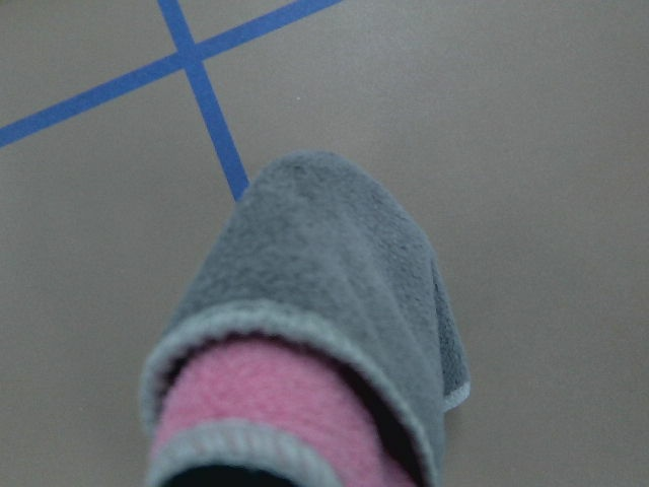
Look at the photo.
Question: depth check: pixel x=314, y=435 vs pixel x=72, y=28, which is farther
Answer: Pixel x=72, y=28.

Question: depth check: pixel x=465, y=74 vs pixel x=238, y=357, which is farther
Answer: Pixel x=465, y=74.

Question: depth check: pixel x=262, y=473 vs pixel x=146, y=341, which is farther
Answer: Pixel x=146, y=341.

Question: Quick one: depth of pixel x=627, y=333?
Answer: 213mm.

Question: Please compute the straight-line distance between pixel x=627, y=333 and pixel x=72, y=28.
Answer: 316mm.

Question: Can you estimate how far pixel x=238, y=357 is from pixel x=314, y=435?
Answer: 23mm.

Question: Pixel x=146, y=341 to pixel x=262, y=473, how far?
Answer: 140mm.

